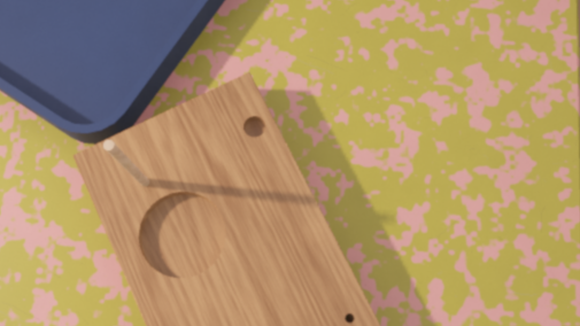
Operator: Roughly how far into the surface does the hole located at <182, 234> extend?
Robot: Approximately 7 millimetres.
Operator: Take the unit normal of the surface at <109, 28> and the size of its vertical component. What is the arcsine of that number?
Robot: Approximately 90 degrees.
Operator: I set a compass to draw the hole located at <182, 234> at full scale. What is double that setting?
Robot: Approximately 45 millimetres.
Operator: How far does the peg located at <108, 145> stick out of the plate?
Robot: Approximately 62 millimetres.
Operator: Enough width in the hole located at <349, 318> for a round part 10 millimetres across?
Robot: No.
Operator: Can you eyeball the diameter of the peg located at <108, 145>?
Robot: Approximately 5 millimetres.
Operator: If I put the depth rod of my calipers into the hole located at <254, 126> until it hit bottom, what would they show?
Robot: Approximately 7 millimetres.
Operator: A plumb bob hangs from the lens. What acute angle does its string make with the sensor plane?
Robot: Approximately 73 degrees.
